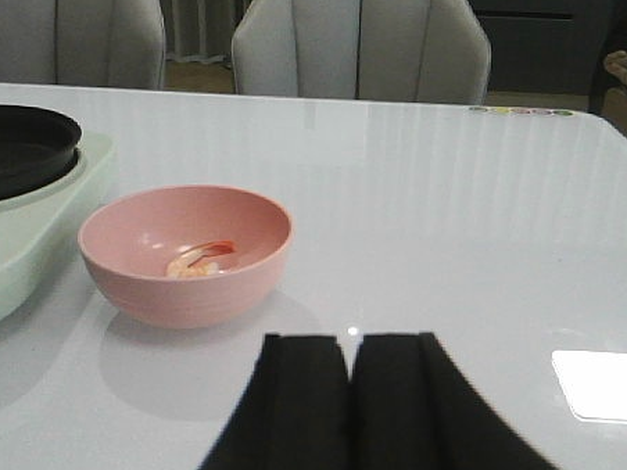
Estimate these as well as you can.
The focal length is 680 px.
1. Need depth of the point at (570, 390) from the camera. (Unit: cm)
40 centimetres
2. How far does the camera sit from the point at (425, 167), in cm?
71 centimetres
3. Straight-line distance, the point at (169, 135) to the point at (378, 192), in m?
0.26 metres
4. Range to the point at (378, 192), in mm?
645 millimetres
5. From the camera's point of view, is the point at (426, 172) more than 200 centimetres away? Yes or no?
no
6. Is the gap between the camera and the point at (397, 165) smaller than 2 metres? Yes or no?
yes
